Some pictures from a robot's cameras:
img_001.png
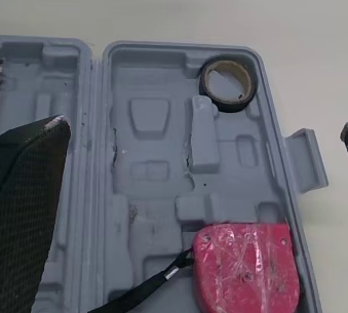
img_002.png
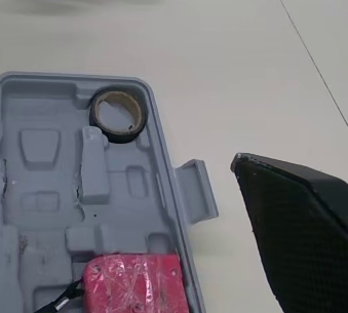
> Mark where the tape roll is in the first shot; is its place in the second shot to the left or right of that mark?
Left.
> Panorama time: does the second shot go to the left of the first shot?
No.
